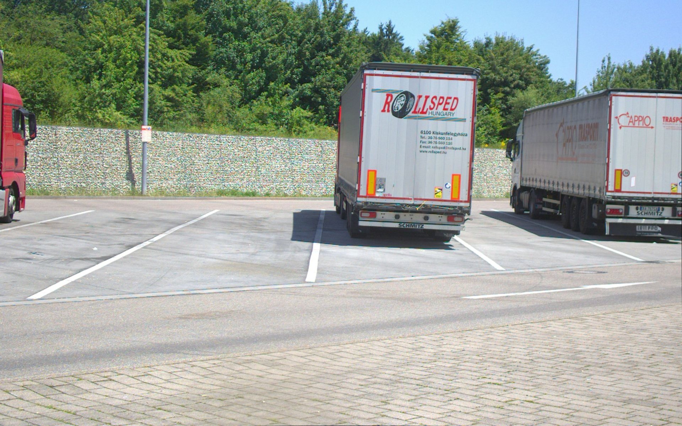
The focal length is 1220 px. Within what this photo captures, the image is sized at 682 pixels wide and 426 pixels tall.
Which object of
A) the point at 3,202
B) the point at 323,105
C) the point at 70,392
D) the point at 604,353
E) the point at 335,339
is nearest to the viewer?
the point at 70,392

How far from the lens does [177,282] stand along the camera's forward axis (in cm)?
1816

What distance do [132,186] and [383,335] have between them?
36952 millimetres

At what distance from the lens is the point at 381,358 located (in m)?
9.72

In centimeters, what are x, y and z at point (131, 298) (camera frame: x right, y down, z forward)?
(-274, 118, 1612)

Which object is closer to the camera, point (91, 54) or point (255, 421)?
point (255, 421)

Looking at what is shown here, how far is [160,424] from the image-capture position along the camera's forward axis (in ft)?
23.1

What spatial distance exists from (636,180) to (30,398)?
26.3 metres

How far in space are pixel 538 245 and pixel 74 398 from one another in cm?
2250

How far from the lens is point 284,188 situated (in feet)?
176

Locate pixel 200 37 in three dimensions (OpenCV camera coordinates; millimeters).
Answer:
(-6410, -7925, 56558)

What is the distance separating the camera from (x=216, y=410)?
744 centimetres

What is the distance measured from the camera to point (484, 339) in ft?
35.7

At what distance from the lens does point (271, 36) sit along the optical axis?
5751cm

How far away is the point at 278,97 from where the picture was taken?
188ft

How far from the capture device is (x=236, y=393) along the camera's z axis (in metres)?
8.09

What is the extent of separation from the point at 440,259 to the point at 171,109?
30268 millimetres

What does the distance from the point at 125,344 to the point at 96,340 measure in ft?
1.43

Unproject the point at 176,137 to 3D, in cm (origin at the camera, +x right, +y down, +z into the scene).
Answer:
(-665, -291, 4982)

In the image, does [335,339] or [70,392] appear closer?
[70,392]

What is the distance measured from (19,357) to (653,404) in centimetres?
522

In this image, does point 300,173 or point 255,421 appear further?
point 300,173

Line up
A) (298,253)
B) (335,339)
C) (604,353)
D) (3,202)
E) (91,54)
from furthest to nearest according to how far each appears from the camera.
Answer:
(91,54)
(3,202)
(298,253)
(335,339)
(604,353)
